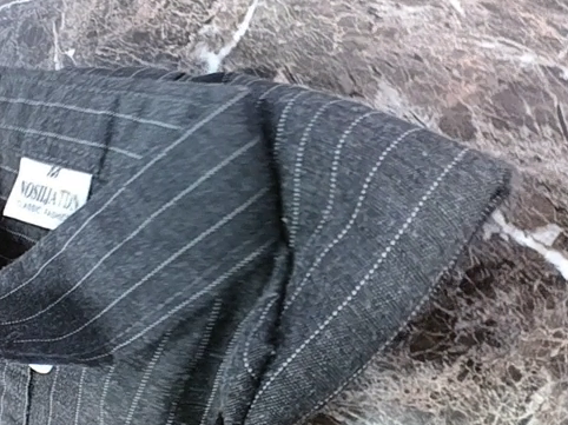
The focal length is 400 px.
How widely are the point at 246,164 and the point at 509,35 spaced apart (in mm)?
138

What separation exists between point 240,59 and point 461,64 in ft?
0.35

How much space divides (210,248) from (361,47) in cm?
12.0

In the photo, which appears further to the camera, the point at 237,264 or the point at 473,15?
the point at 473,15

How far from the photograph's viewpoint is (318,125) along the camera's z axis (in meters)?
0.12

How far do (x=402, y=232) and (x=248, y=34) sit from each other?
0.14m

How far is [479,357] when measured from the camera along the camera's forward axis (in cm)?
14.4

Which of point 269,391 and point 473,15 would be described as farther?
point 473,15

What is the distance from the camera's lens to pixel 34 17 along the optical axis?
10.36 inches

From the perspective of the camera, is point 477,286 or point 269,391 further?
point 477,286

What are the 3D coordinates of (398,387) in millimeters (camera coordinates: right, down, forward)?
(49, 72, 152)

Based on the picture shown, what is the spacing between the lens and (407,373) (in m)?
0.15

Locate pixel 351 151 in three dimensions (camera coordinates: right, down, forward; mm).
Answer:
(20, -18, 116)

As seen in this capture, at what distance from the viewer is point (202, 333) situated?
0.393 feet

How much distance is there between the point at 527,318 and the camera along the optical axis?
0.14m

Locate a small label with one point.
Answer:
(46, 188)

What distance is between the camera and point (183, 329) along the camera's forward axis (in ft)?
0.40

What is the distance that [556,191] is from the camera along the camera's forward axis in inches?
5.63
